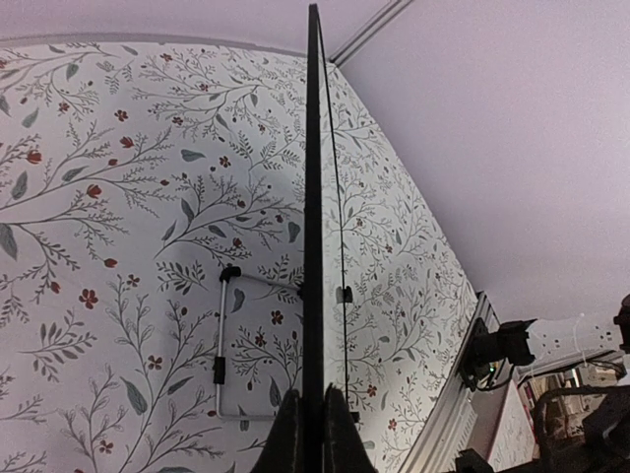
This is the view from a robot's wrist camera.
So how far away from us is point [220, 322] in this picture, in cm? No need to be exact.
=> 31 centimeters
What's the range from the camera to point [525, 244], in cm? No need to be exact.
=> 69 centimeters
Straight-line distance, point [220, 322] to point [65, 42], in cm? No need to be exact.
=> 40 centimeters
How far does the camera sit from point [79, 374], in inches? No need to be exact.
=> 8 inches
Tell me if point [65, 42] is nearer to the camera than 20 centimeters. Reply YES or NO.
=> NO
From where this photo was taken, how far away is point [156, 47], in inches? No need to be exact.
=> 16 inches
